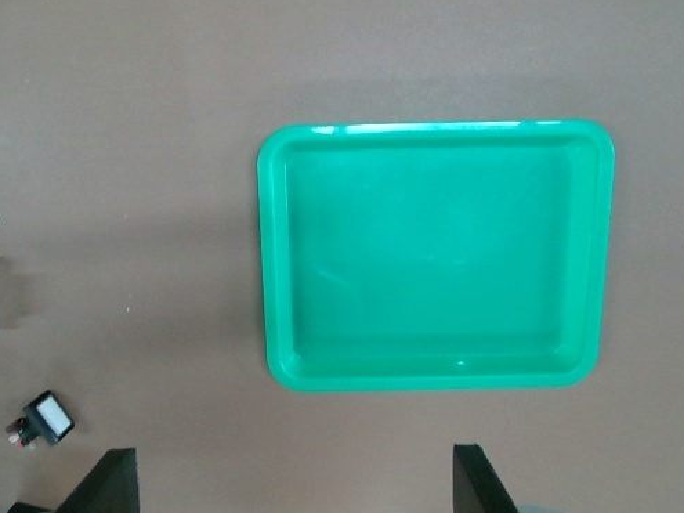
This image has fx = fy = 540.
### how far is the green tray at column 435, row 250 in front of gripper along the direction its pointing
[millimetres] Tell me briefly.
376 millimeters in the pointing direction.

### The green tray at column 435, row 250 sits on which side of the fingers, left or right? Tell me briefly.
Going by the photo, right.

